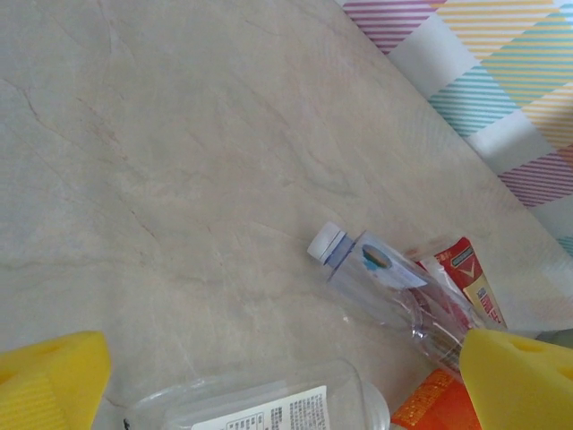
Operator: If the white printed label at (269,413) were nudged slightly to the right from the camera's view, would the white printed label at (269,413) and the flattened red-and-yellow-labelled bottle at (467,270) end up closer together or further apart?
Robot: Closer together.
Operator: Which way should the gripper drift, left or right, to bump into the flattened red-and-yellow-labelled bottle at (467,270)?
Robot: Right.
